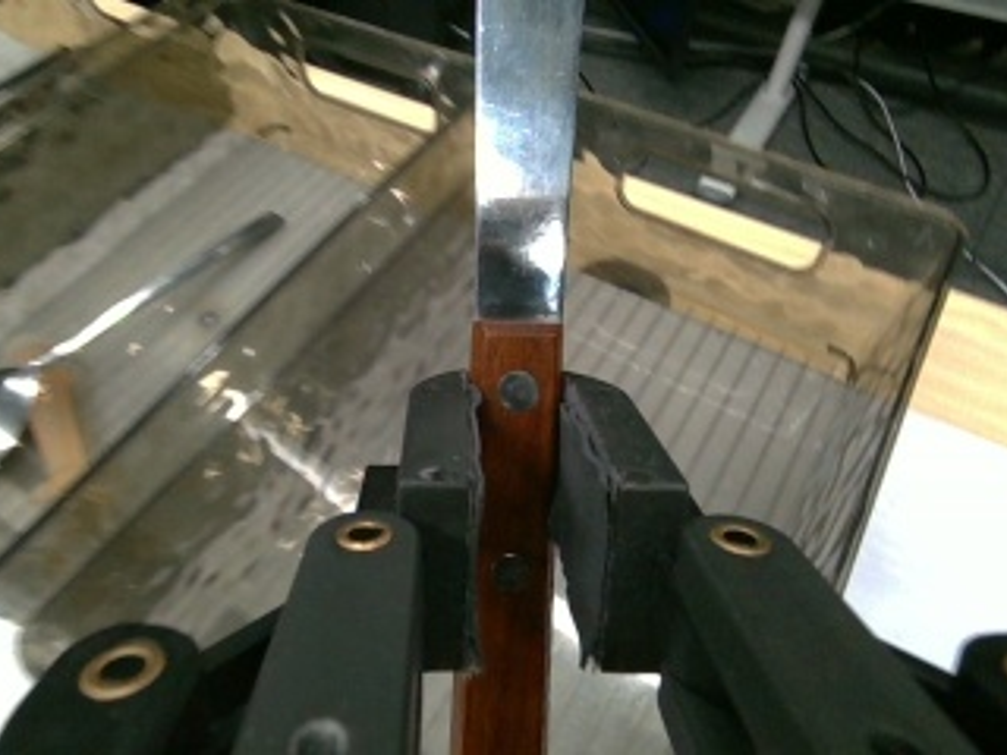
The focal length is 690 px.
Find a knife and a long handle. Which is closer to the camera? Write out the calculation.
Knife: pixel (511, 313), depth ~ 8.9 cm
Long handle: pixel (269, 221), depth ~ 34.3 cm
Compare the depths: 8.9 < 34.3
Closer to the camera: knife
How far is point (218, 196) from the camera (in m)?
0.355
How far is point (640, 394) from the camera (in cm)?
27.4
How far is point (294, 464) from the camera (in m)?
0.228
